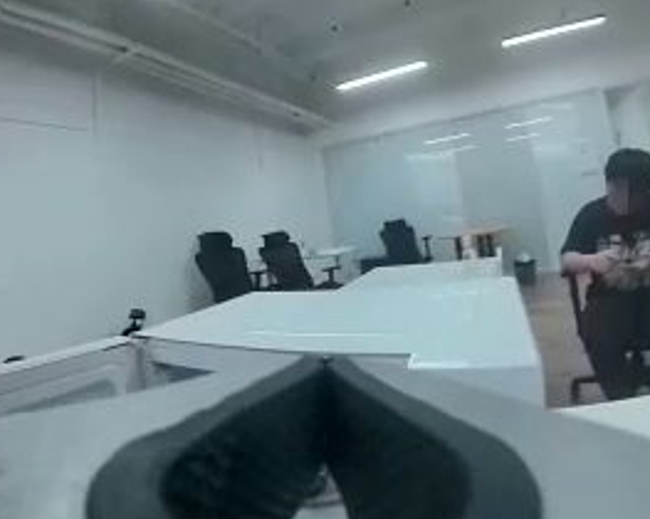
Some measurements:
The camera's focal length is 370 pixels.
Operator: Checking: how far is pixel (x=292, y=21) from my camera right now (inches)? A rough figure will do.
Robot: 169 in
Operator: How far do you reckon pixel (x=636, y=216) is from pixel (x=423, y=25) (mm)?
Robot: 4504 mm
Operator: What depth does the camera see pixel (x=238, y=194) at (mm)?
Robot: 4847 mm
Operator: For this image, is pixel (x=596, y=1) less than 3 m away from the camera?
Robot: Nope
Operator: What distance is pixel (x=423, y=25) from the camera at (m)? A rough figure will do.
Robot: 4.56 m
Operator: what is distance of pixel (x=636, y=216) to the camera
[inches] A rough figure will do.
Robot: 54 in
